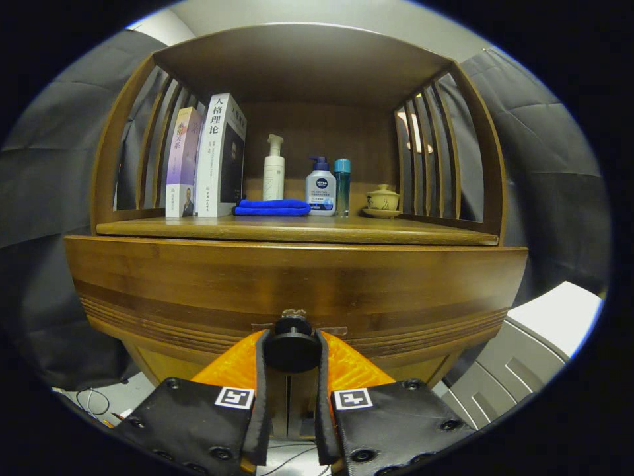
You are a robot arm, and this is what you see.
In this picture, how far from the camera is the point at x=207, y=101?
42.4 cm.
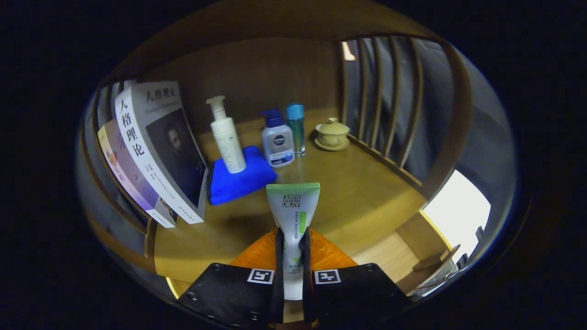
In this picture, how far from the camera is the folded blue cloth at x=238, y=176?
27.2 cm.
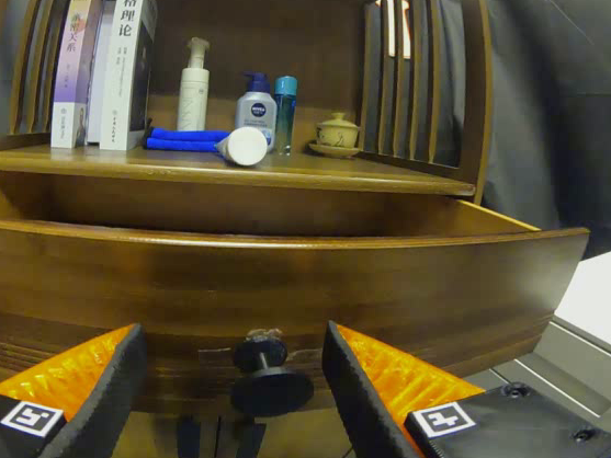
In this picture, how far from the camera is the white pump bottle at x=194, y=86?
47.3 cm.
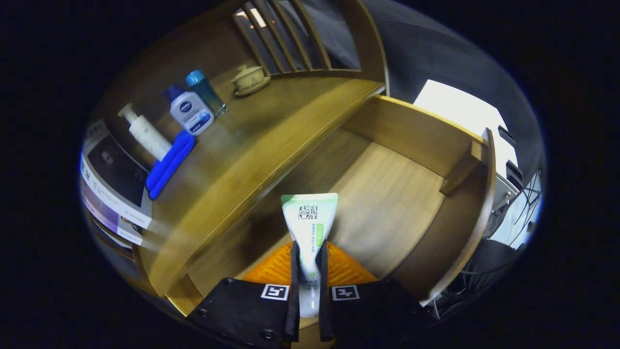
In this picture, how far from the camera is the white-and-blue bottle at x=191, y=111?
19.2 cm.
